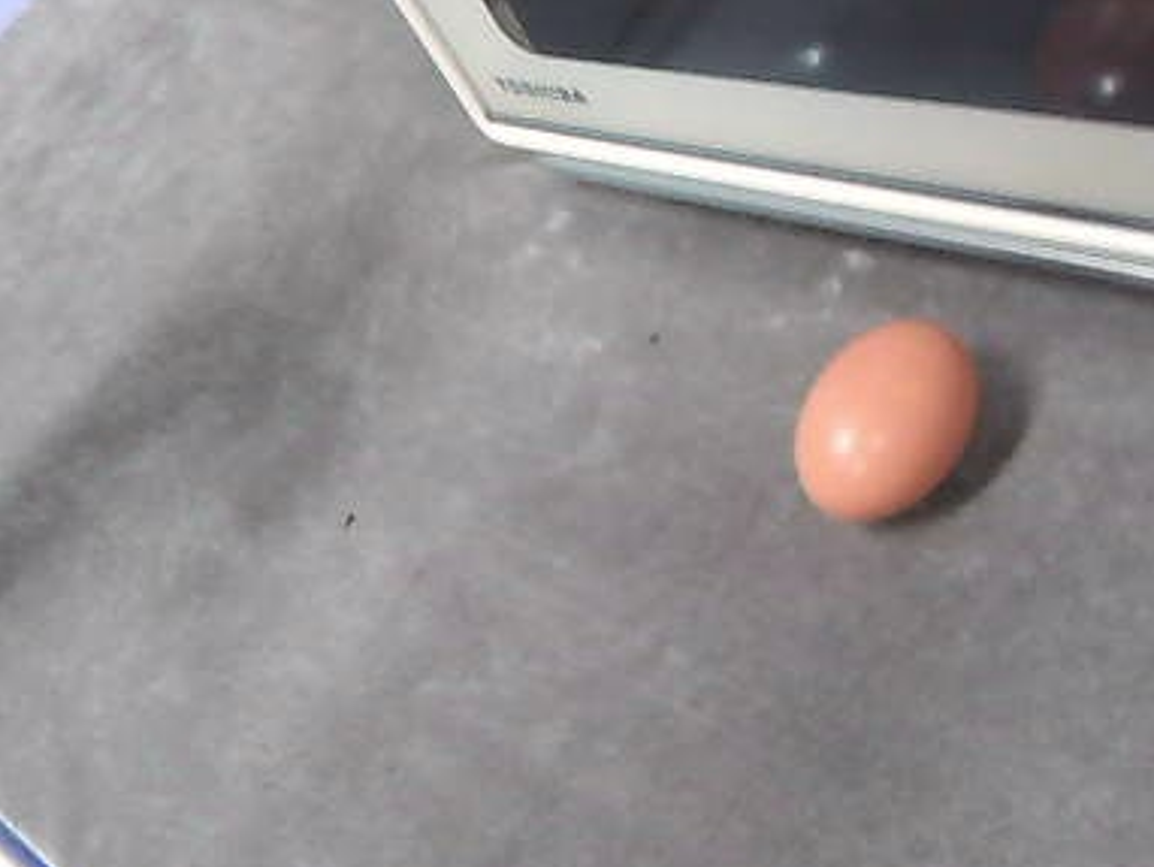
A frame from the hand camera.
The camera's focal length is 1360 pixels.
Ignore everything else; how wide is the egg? Approximately 2.3 inches
